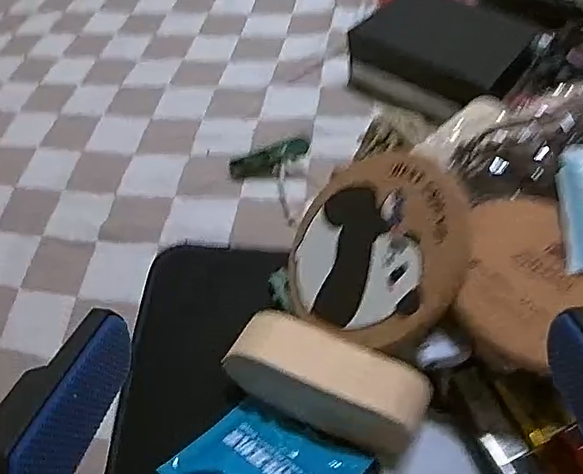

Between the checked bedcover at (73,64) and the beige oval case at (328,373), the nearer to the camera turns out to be the beige oval case.
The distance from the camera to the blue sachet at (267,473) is 7.7 inches.
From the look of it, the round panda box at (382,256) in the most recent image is 8.7 inches from the camera.
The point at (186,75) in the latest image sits 15.3 inches from the camera.
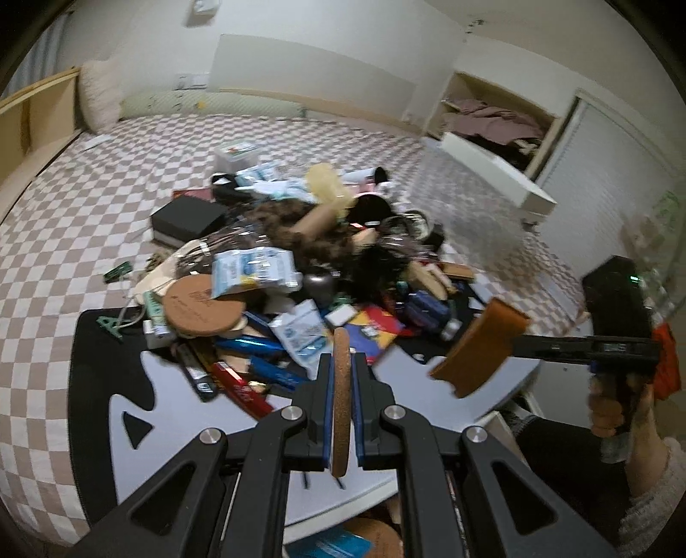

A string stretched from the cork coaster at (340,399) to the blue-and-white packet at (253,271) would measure 9.0 inches.
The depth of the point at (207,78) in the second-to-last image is 15.1 inches.
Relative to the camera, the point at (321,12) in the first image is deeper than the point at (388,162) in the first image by 7.6 inches.
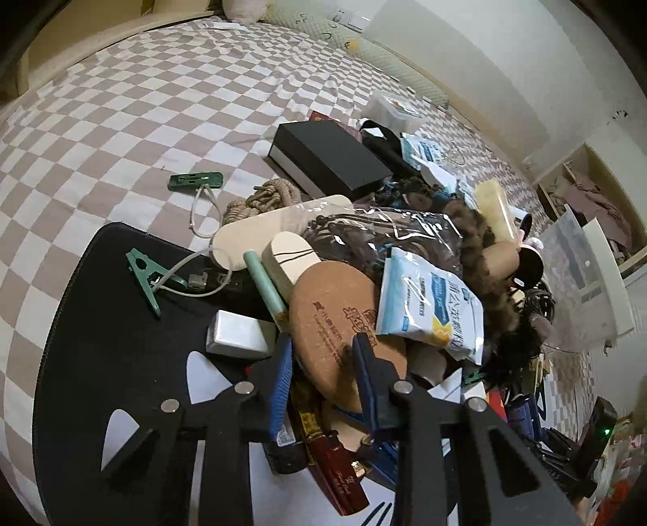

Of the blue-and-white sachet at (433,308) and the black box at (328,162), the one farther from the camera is the black box.
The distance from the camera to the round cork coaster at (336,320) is 5.5 inches.
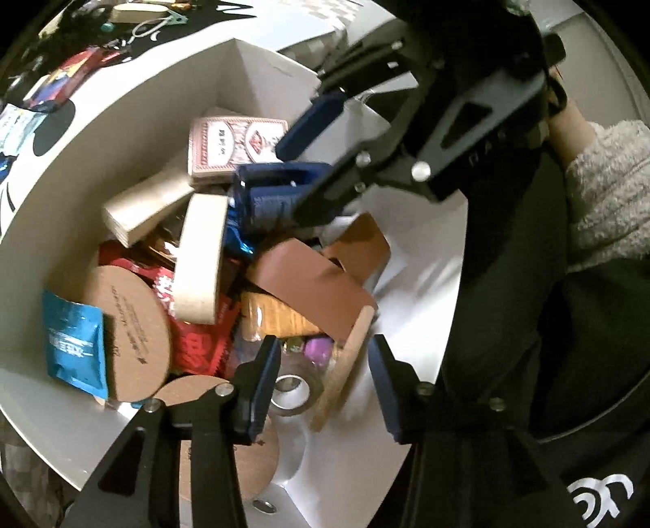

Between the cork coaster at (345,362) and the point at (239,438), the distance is 4.7 inches.
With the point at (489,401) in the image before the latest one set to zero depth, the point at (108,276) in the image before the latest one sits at -3.3 inches.
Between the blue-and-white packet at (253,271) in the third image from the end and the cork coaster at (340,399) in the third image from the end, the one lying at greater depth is the blue-and-white packet.
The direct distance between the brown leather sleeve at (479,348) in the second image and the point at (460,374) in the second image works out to 1.3 inches.
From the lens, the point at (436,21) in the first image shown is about 13.3 inches away.
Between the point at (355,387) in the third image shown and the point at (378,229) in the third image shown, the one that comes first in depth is the point at (355,387) in the third image shown.
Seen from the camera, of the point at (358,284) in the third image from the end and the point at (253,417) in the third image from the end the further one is the point at (358,284) in the third image from the end.
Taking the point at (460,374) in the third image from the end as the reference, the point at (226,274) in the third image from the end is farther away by 2.6 inches.
